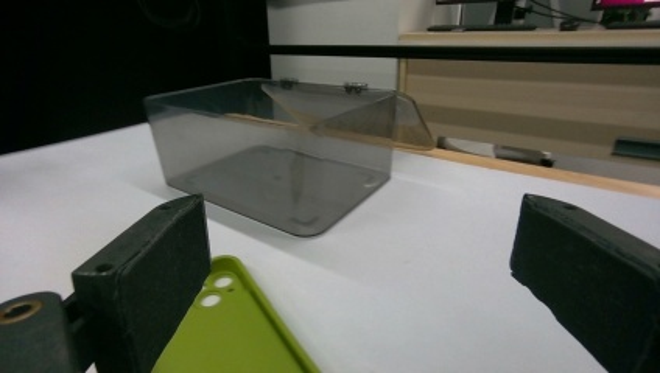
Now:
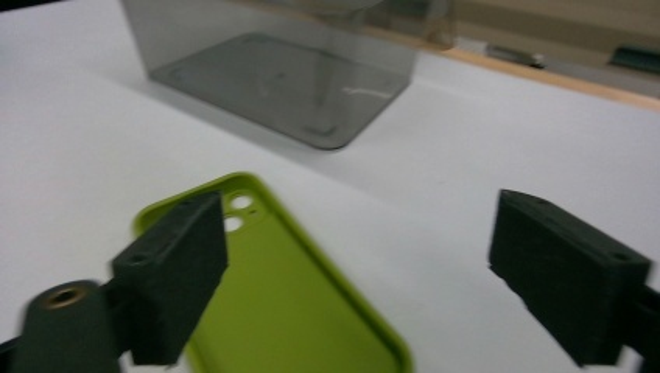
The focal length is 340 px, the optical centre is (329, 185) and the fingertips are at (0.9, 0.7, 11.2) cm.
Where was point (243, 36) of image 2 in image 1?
[251, 148]
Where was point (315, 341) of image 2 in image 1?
out of view
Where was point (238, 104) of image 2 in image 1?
[235, 202]
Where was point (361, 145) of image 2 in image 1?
[339, 231]
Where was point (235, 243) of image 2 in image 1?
[210, 316]
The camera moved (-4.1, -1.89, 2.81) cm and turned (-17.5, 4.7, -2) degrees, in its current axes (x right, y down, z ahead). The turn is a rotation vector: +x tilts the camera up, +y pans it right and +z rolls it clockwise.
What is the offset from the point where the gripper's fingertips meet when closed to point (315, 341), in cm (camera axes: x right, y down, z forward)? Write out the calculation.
Match in image 1: out of view, so can't triangulate
Depth: about 15.2 cm
Right of the camera = (x - centre x) * depth / focal length = (315 - 329) * 15.2 / 340 = -0.6 cm
Down from the camera = (y - centre y) * depth / focal length = (341 - 185) * 15.2 / 340 = 7.0 cm
Offset = (right, down, depth) - fingertips = (-0.6, 7.0, 15.2) - (0.9, 0.7, 11.2) = (-1.5, 6.3, 4.0) cm
Would the fingertips close on that exact spot? no
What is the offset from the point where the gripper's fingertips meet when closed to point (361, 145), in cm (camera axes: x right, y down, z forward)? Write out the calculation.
Match in image 1: (339, 231)
Lens distortion: small
Without the rotation = (339, 231) rotated by (17.5, -4.7, 2) degrees = (311, 126)
Disparity in x = 311 - 361 = -50 px
Pixels from centre = 311 - 329 = -18 px
Depth = (focal length * move right - pixels from centre * move ahead) / disparity = (340 * (-4.1) - (-18) * 2.81) / (-50) = (-1394 - (-50.58)) / (-50) = -1343.42 / (-50) = 26.9 cm
Right of the camera = (x - centre x) * depth / focal length = (361 - 329) * 26.9 / 340 = 2.5 cm
Down from the camera = (y - centre y) * depth / focal length = (145 - 185) * 26.9 / 340 = -3.2 cm
Offset = (right, down, depth) - fingertips = (2.5, -3.2, 26.9) - (0.9, 0.7, 11.2) = (1.6, -3.9, 15.7) cm
Would the fingertips close on that exact spot? no
